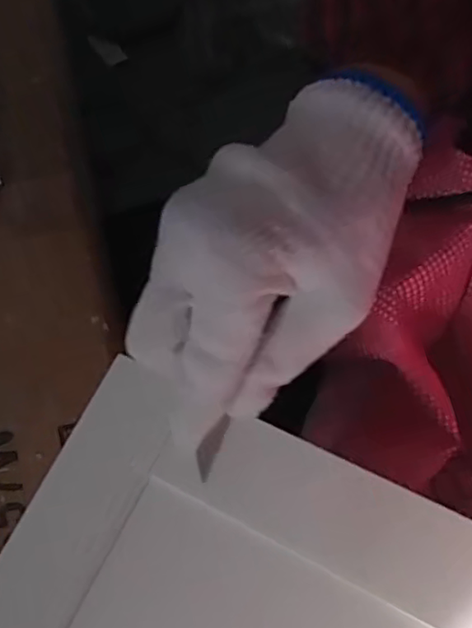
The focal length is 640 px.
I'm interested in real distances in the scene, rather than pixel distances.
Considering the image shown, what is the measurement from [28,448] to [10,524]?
0.033 meters

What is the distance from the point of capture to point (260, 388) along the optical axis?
0.249m

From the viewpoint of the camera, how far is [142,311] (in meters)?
0.239

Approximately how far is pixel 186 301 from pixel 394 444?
0.487ft

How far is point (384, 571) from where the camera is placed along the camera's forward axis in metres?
0.237

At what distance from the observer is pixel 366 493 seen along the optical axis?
251 millimetres

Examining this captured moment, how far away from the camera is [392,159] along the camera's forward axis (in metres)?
0.245

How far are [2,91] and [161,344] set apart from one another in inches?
7.71

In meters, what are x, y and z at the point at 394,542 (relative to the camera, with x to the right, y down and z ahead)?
(0.059, 0.087, 0.242)

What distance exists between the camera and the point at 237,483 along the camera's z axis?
25.4cm

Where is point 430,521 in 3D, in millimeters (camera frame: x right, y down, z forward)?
(72, 79, 244)

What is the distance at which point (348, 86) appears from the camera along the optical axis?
252 mm

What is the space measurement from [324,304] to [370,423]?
114mm

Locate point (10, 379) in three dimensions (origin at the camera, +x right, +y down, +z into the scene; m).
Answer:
(-0.106, 0.031, 0.287)

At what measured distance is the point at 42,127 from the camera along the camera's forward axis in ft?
1.124

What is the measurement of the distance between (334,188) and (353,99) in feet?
0.134

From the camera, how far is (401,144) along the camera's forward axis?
0.809 feet

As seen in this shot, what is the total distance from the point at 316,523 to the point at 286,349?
0.228 feet
